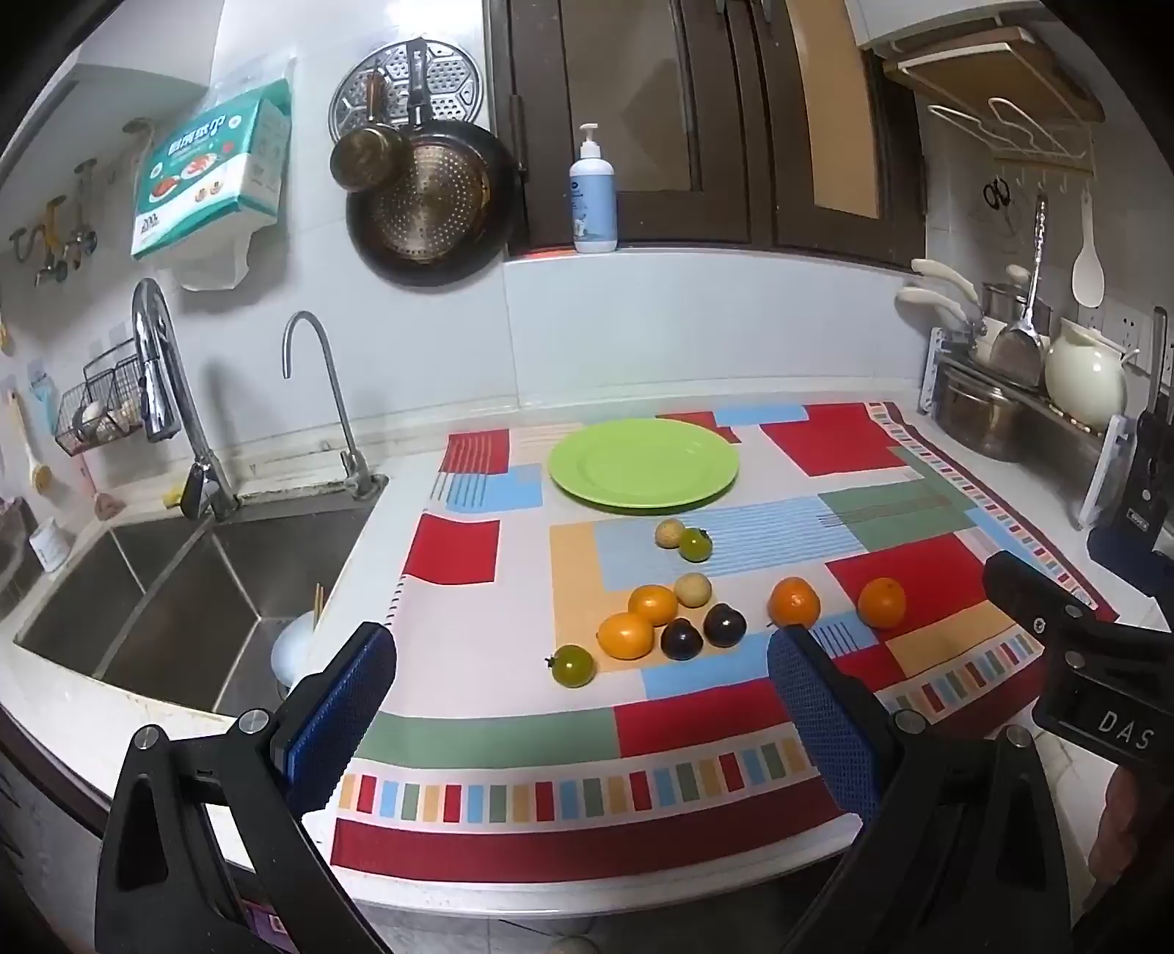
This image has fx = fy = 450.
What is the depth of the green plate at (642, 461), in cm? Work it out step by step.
Real size ≈ 21.6 cm
Edge pixels: (548, 463), (738, 463)
Apparent size = 738 - 548 = 190 px
Depth = focal length × real size / apparent size = 450 × 21.6 / 190 = 51.2 cm
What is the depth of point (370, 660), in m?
0.09
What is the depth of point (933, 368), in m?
0.59
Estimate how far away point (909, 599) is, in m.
0.30
